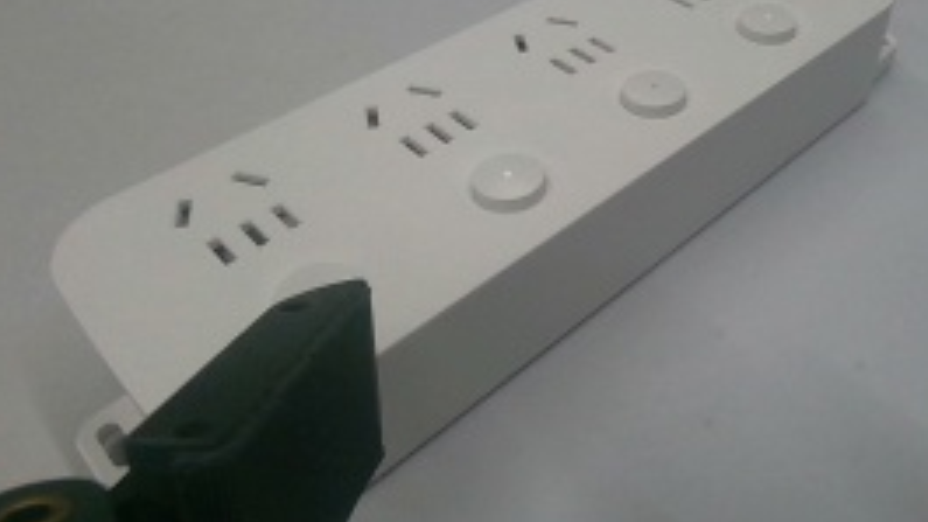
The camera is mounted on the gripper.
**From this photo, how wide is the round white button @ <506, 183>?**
roughly 1.4 cm

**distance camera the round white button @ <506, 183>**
roughly 14.5 cm

